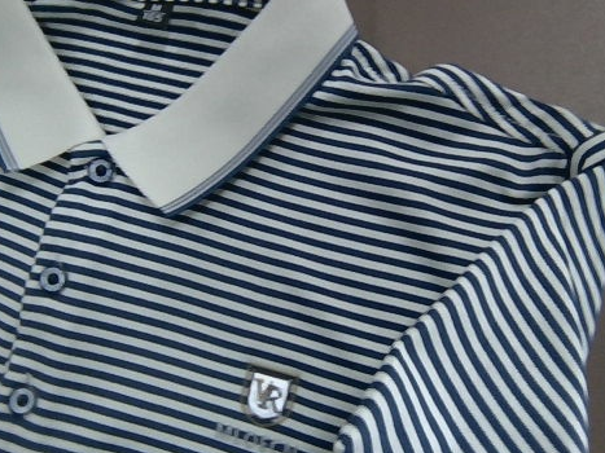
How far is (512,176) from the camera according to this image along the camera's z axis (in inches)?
9.28

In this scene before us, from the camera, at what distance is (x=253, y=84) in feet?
0.837

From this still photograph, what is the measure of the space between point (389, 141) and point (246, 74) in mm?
67

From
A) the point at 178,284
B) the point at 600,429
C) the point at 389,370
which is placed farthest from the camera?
the point at 178,284

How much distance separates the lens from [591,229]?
0.689ft

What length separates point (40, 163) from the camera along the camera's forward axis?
0.267m

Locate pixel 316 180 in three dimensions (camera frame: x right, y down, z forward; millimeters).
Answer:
(6, -19, 249)

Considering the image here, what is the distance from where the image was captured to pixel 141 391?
234mm

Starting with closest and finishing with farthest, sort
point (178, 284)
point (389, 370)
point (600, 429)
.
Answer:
1. point (389, 370)
2. point (600, 429)
3. point (178, 284)

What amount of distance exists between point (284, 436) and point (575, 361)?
10.6 cm

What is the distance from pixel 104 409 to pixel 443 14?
0.715 ft

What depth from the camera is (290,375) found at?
22.7cm

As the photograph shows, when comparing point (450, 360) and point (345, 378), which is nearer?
point (450, 360)

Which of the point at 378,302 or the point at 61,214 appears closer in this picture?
the point at 378,302

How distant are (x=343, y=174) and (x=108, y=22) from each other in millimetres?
133

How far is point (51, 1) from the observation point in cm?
28.0

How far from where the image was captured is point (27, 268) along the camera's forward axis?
0.831 ft

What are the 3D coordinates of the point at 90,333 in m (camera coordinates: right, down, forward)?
(-0.085, 0.043, 0.241)

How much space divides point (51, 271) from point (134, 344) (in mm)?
46

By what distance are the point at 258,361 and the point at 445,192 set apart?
99mm

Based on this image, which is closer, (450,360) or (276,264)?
(450,360)

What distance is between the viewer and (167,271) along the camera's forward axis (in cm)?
24.7

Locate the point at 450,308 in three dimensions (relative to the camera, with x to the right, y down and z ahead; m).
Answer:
(0.049, 0.028, 0.199)
